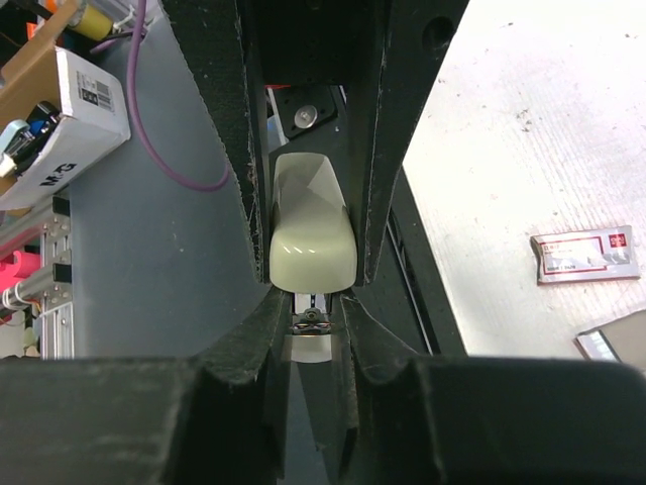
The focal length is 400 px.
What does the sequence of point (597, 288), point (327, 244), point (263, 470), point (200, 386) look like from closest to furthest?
point (200, 386) → point (263, 470) → point (327, 244) → point (597, 288)

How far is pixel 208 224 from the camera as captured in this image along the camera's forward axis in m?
0.511

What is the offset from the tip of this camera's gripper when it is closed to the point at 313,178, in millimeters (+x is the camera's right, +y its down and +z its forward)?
(0, -44, 8)

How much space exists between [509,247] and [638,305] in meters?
0.098

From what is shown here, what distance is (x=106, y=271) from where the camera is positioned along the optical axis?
58.9 centimetres

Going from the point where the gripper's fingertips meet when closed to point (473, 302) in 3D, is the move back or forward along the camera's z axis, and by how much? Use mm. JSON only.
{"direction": "forward", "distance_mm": 196}

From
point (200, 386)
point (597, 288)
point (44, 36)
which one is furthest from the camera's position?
point (44, 36)

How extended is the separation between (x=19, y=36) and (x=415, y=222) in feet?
3.968

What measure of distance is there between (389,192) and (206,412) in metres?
0.090

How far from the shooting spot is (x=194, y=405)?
0.037 metres

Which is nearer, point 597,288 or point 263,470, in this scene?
point 263,470

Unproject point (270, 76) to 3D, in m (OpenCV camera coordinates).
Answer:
(-0.019, -0.062, 0.150)

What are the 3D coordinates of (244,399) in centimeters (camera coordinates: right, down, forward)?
(-0.9, 1.8, 4.6)

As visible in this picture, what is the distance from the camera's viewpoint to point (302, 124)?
1.519ft

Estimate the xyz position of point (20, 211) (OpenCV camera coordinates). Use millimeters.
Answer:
(-531, -52, 695)

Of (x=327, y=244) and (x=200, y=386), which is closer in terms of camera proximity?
(x=200, y=386)

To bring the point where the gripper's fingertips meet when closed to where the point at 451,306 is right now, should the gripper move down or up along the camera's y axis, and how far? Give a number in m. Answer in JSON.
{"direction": "down", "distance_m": 0.040}

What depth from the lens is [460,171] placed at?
37.4 cm

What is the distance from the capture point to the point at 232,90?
0.330 feet

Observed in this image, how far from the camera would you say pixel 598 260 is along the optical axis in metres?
0.299

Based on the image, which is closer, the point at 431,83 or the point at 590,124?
the point at 431,83

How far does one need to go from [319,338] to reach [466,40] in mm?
383

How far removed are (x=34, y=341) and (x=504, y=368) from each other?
0.796 metres

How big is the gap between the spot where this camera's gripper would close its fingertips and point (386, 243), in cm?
25.7

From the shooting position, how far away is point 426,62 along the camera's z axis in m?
0.099

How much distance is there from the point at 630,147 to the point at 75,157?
27.02 inches

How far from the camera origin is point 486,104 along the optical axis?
37.7 cm
